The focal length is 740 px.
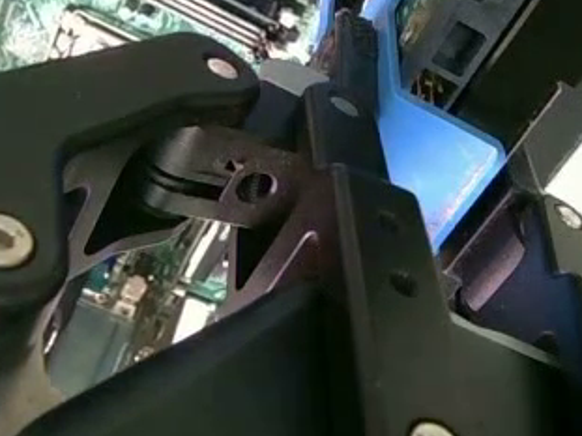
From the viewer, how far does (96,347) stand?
43.9cm

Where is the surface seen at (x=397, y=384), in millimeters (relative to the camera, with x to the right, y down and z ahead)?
(10, 15, 69)

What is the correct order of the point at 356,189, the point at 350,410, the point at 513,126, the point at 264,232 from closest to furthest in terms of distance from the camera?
the point at 350,410, the point at 356,189, the point at 264,232, the point at 513,126

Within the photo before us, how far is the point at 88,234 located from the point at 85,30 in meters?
0.326

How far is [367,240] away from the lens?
85 millimetres

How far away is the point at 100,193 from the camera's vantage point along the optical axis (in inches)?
3.80

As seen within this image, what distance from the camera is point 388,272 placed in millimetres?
82

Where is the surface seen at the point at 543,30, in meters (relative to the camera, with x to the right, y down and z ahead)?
(0.044, -0.033, 0.124)

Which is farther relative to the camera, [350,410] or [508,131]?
[508,131]

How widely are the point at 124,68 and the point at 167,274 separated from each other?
393 mm

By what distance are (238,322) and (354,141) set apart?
0.128 ft

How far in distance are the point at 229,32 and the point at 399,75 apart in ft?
0.869

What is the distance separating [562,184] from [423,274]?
0.390 metres

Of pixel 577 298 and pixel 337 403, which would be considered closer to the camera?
pixel 337 403

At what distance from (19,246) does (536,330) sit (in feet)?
0.230

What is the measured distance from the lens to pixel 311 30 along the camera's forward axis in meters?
0.381

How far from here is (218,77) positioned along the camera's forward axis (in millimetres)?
105

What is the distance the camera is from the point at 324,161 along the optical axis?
9.9 centimetres

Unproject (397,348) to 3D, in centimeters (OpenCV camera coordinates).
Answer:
(1.1, 1.3, 7.3)

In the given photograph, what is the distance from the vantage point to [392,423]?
66mm

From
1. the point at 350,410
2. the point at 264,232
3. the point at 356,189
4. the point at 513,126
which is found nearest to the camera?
the point at 350,410

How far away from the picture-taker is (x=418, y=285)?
8.2 cm

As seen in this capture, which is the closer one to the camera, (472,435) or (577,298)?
(472,435)
